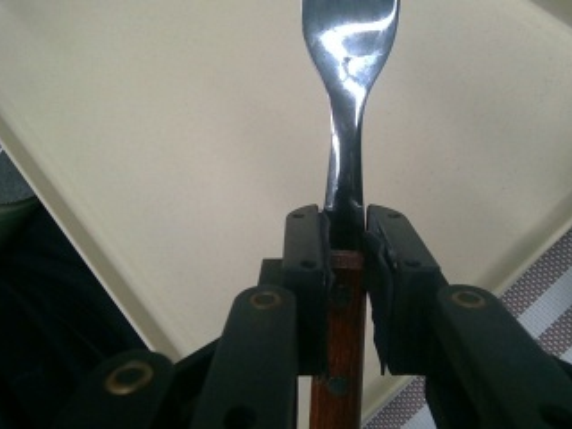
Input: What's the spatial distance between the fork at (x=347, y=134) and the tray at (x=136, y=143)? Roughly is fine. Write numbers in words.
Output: One hundred ninety-three millimetres
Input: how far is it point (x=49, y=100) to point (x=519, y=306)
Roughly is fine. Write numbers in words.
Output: Three hundred ten millimetres
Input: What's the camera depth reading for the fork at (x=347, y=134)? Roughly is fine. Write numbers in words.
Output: Eighty-six millimetres
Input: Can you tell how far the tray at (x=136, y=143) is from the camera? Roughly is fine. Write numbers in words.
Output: Two hundred forty-six millimetres
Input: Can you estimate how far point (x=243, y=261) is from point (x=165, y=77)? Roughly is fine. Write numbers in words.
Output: One hundred twenty-five millimetres
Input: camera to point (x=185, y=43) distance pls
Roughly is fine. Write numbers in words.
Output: Two hundred forty-two millimetres
